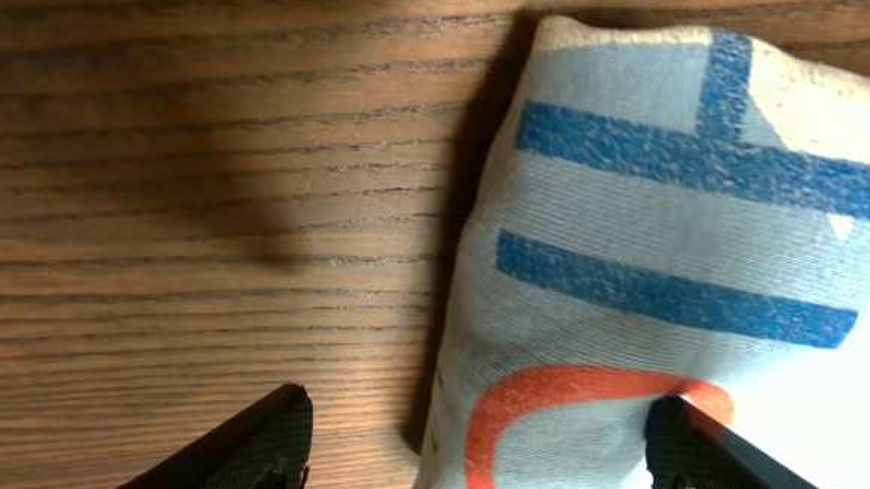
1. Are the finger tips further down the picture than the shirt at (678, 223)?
Yes.
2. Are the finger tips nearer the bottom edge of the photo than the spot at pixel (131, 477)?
No.
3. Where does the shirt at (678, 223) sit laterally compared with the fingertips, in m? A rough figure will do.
Estimate: 0.03 m right.
